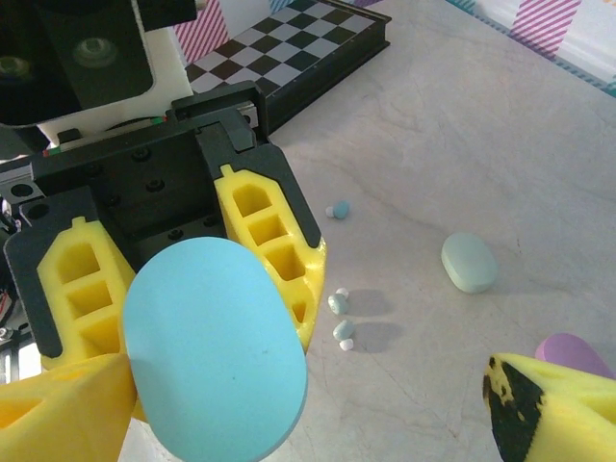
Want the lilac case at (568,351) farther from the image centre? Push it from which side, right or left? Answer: left
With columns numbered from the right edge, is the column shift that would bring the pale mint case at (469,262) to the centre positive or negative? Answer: positive
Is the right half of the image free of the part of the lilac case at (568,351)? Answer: no
